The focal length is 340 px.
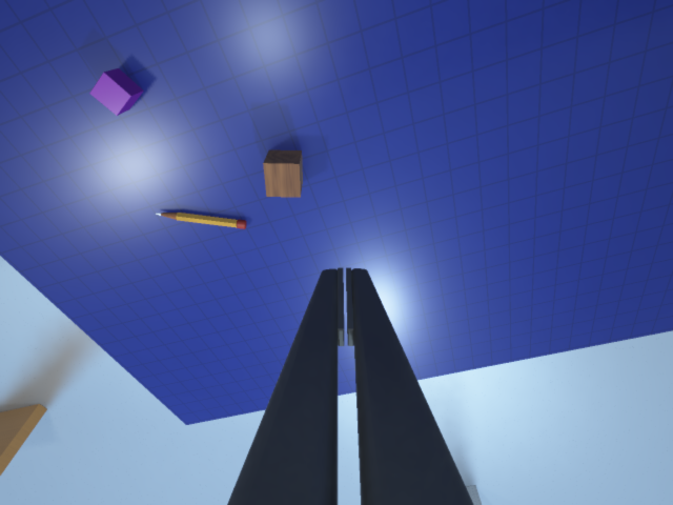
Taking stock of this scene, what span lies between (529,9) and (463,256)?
0.256m

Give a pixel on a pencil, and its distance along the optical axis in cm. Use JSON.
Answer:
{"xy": [205, 219], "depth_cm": 38.5}

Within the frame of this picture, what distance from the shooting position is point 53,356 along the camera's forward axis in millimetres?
1450

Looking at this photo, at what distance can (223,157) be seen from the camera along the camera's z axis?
1.158ft

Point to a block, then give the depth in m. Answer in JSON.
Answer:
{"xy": [283, 174], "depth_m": 0.325}

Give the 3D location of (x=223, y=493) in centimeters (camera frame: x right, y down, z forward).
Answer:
(-77.1, 164.5, 231.1)

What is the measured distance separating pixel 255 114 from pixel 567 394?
201.8cm

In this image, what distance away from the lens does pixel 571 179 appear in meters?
0.375

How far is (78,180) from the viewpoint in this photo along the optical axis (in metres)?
0.364

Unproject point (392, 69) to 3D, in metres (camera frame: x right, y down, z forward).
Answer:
(0.051, -0.166, 0.309)

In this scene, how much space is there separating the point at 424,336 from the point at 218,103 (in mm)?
415

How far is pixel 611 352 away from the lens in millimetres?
1510

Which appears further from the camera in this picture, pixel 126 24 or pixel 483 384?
pixel 483 384

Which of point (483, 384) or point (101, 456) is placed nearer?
point (483, 384)

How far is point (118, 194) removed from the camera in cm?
37.5

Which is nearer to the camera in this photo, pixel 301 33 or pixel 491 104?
pixel 301 33

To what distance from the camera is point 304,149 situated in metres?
0.350

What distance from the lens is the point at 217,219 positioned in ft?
1.268

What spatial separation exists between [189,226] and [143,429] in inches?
75.50
